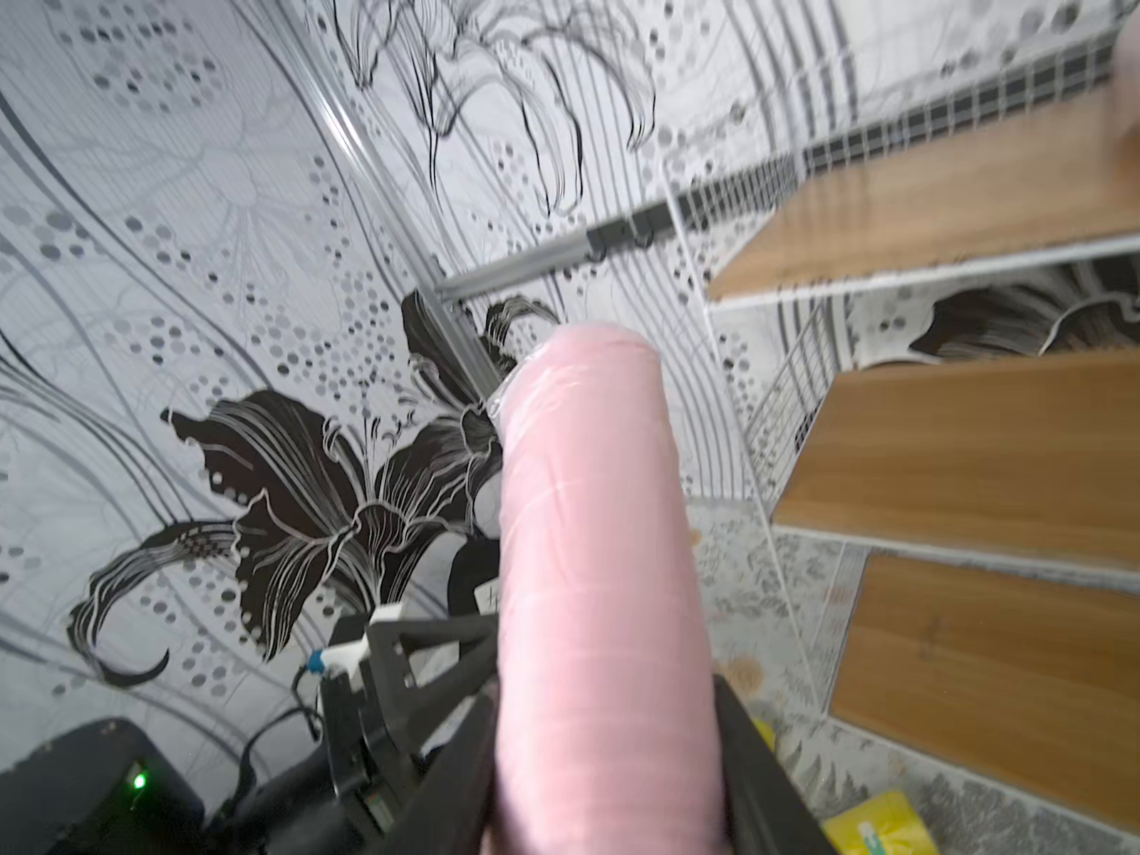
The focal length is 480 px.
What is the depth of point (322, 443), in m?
0.70
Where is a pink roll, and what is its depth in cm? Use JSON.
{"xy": [609, 746], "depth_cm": 7.2}
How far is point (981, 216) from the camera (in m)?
0.21
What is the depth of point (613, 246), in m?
0.58
